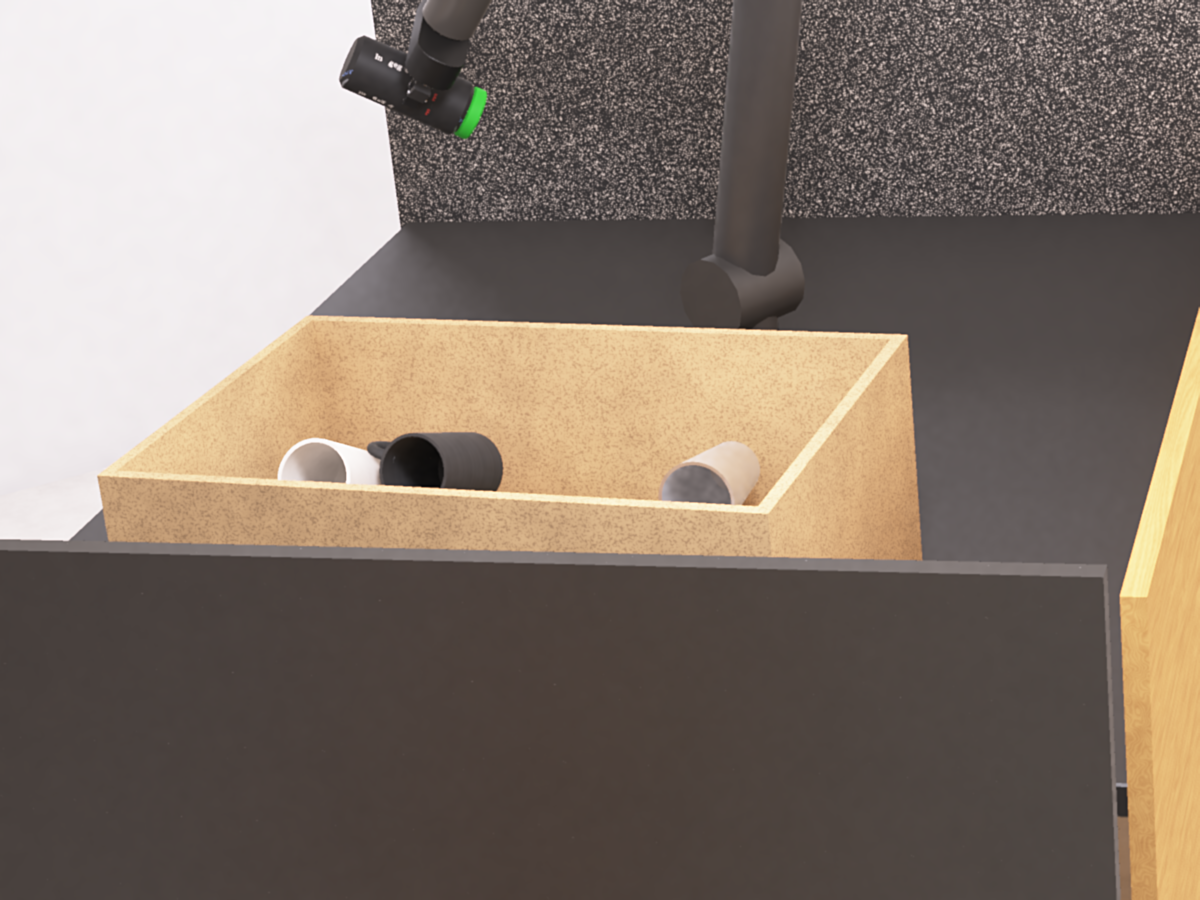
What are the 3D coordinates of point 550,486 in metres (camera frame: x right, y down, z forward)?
(-0.047, 0.035, 2.771)

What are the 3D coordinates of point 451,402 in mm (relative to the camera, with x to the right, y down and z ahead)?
(-142, -45, 2776)

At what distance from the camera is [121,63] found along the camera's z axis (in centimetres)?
495.9

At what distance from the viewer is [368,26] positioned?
16.877 ft

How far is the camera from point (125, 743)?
219.8 cm

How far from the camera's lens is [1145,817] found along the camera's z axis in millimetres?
2241

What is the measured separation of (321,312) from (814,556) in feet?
4.21

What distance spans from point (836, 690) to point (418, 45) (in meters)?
1.24

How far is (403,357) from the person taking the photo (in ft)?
9.11

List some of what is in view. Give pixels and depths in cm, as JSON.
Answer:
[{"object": "cup", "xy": [713, 476], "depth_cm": 265.5}, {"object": "mug", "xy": [439, 461], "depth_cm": 269.8}]

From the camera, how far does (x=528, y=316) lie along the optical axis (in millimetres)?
3424

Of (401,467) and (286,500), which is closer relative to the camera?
(286,500)

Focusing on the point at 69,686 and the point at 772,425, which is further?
the point at 772,425

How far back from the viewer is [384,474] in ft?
8.54

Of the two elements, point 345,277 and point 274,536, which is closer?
point 274,536

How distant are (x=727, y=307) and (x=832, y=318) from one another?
498 mm

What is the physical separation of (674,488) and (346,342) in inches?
15.51

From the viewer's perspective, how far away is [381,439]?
2.82 metres
